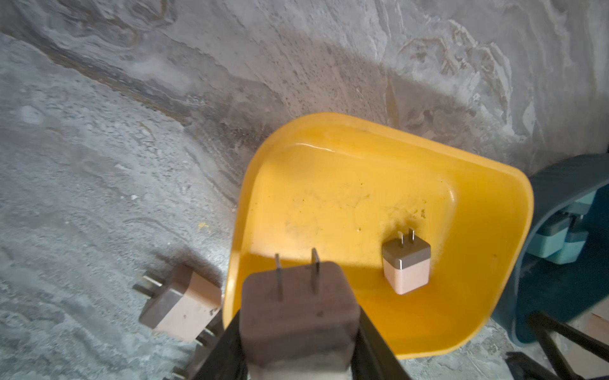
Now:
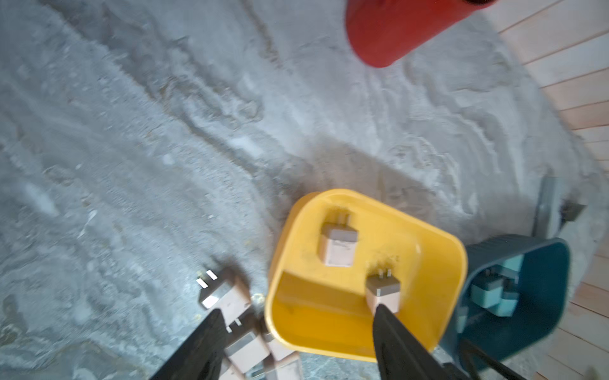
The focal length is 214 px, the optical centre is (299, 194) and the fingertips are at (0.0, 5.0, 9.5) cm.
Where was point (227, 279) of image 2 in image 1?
[174, 283]
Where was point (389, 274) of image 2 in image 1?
[414, 236]
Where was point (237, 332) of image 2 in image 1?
[210, 344]
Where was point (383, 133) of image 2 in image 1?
[390, 21]
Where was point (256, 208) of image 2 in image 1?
[203, 174]
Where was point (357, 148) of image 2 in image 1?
[349, 54]
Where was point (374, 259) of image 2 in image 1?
[391, 219]
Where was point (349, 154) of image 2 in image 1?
[337, 65]
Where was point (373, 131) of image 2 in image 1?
[373, 18]
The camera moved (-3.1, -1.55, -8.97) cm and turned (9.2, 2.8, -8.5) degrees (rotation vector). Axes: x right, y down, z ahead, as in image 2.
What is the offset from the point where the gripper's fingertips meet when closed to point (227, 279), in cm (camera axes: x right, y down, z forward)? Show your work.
Match in image 1: (174, 283)
Lens distortion: small
Without the rotation = (174, 283) rotated by (-9.2, -2.8, 8.5) degrees = (133, 307)
Shift in x = 133 - 227 = -94 px
Pixels from centre = 133 - 299 = -166 px
Depth = (focal length · move right - pixels from centre · move ahead) / shift = (214 · (-3.1) - (-166) · (-8.97)) / (-94) = (-663.4 - 1489.02) / (-94) = -2152.42 / (-94) = 22.9 cm
Right of the camera ≈ -7.7 cm
Down from the camera ≈ 8.6 cm
From the fingertips = (right, down, depth) - fingertips = (-7.7, 8.6, 22.9) - (0.0, 5.0, 9.5) = (-7.7, 3.6, 13.4) cm
Would the fingertips close on that exact spot? no
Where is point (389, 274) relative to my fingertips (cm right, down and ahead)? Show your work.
Match in image 1: (414, 236)
Lens distortion: small, but non-square pixels can throw off triangulation
Estimated depth ≈ 31.1 cm
Right of the camera ≈ 13.2 cm
Down from the camera ≈ 10.9 cm
From the fingertips = (right, down, depth) - fingertips = (13.2, 10.9, 31.1) - (0.0, 5.0, 9.5) = (13.2, 5.9, 21.6) cm
Would the fingertips close on that exact spot? no
